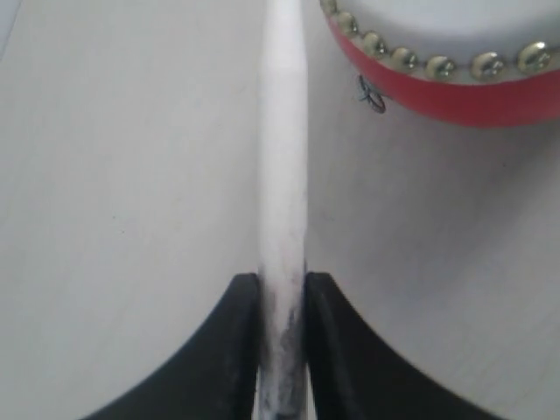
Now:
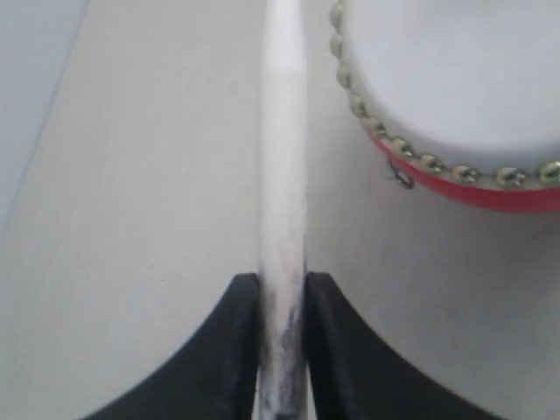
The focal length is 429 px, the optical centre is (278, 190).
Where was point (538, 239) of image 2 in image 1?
[510, 165]
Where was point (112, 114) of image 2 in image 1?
[69, 55]
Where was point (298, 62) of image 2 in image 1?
moved
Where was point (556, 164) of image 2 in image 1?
[536, 45]
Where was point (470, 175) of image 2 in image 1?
[445, 69]
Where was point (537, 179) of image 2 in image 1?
[516, 67]
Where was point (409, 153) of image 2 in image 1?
[381, 50]
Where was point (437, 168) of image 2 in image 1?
[411, 64]
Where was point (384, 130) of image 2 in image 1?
[356, 27]
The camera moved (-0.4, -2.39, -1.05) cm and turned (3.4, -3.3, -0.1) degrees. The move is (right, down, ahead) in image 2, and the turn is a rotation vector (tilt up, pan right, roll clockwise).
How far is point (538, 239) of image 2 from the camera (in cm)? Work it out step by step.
In image 1: (510, 165)
Lens distortion: small
Corrected for the turn = (510, 165) rotated by (-3.4, 3.3, 0.1) degrees = (543, 191)
Shift in y = 191 - 239 = -48 px
Pixels from centre = 191 - 190 = 1 px
Depth = (focal length * move down - pixels from centre * move ahead) / shift = (429 * (-2.39) - 1 * (-1.05)) / (-48) = (-1025.31 - (-1.05)) / (-48) = -1024.26 / (-48) = 21.3 cm
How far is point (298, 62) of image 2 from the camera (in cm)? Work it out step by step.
In image 1: it moved, so can't triangulate
Depth by eye ≈ 11.2 cm
